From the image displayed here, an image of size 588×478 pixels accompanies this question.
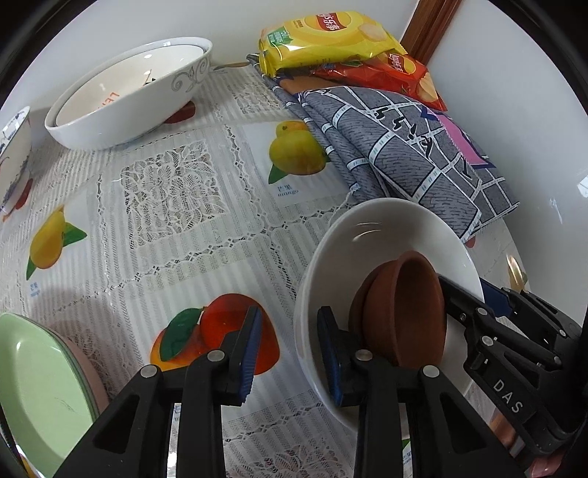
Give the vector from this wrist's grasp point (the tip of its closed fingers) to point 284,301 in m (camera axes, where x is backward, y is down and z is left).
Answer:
(-0.009, -0.007, 0.003)

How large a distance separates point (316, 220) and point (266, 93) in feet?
0.587

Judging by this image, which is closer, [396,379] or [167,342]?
[396,379]

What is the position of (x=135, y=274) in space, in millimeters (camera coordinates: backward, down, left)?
(-126, 12, 104)

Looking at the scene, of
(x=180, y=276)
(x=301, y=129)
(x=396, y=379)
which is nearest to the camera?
(x=396, y=379)

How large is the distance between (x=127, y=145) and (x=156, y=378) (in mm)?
210

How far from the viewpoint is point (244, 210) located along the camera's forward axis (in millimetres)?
156

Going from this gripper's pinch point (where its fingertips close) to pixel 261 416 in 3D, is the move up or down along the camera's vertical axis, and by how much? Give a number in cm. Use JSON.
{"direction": "down", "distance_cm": 6.3}

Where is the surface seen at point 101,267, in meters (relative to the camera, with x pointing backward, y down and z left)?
(-0.121, 0.009, 0.136)

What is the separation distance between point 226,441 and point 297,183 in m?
0.192

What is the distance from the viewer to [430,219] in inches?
4.41

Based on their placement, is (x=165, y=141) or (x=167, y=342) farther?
(x=165, y=141)

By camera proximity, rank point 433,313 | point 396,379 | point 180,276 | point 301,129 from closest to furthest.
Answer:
point 396,379 < point 433,313 < point 180,276 < point 301,129

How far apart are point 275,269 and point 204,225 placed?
5.7cm

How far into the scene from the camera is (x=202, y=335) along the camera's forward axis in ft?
0.403

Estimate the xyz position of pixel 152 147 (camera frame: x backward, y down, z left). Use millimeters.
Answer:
(-157, -96, 123)

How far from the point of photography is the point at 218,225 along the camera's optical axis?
0.148 meters

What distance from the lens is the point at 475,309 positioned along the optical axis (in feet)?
0.287

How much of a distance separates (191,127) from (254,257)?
148 millimetres

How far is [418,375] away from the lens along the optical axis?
63 millimetres

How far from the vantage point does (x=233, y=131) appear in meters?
0.175

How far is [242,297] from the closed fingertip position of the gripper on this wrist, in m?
0.031

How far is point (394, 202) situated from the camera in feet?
0.353

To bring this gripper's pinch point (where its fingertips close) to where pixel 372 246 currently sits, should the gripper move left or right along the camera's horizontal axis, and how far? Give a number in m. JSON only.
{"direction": "right", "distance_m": 0.049}

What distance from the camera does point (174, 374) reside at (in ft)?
0.205

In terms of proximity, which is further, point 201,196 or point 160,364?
point 201,196

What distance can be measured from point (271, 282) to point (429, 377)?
10.6 centimetres
